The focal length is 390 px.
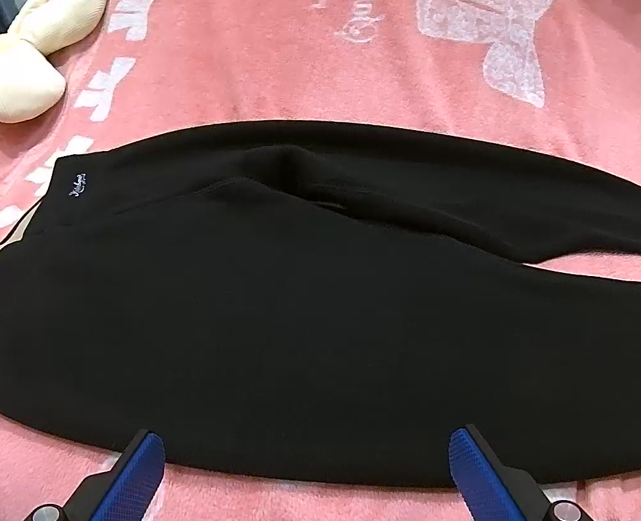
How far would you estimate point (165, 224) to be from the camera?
27.6 centimetres

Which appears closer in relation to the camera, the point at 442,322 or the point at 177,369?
the point at 177,369

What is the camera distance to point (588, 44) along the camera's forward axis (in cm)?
43.1

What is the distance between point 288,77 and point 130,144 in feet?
0.681

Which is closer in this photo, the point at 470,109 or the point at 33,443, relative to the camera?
the point at 33,443

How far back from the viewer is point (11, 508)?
161 mm

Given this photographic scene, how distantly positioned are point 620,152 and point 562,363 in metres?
0.418

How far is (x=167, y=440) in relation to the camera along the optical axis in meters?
0.166

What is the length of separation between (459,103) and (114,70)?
19.34 inches

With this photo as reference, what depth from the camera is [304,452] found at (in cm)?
16.2

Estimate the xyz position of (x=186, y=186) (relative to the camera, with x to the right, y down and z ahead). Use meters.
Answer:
(-0.109, -0.064, 0.307)

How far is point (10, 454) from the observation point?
17.1 centimetres

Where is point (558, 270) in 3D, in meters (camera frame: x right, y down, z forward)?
(0.205, 0.000, 0.294)

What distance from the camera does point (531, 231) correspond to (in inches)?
12.67

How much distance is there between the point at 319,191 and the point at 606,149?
427 millimetres

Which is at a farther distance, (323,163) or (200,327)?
(323,163)

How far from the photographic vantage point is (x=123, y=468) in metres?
0.082
